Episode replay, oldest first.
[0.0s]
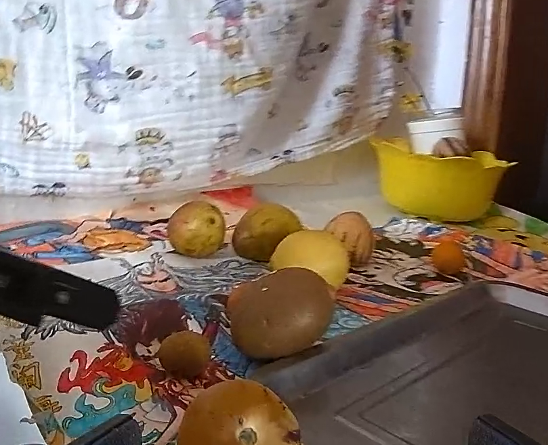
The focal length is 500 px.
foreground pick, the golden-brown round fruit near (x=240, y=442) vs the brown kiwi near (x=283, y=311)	the golden-brown round fruit
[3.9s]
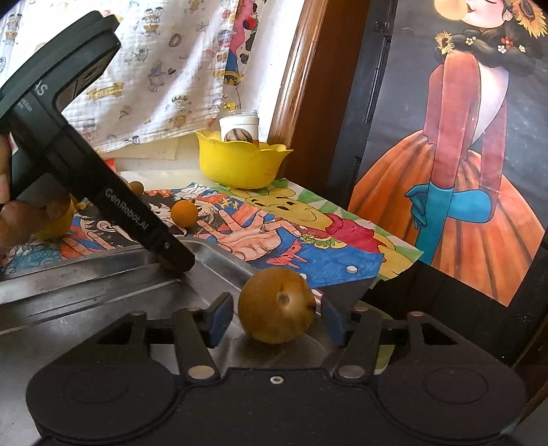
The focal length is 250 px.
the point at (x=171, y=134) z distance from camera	19.4 inches
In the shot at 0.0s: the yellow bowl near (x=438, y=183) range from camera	25.8 inches
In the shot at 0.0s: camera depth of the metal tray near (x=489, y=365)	11.7 inches
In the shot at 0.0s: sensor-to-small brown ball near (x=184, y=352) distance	10.6 inches
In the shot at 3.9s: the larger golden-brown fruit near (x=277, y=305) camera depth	4.9 inches
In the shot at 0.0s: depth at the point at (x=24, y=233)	18.7 inches
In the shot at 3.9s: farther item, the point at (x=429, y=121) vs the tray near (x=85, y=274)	the point at (x=429, y=121)
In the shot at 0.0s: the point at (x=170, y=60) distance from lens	20.9 inches
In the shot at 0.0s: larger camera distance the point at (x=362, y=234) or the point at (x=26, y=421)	the point at (x=362, y=234)
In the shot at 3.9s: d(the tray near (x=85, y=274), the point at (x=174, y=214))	5.7 inches
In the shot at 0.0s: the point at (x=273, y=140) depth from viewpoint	26.1 inches
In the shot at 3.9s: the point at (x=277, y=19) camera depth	20.9 inches
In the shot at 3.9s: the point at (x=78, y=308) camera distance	5.4 inches
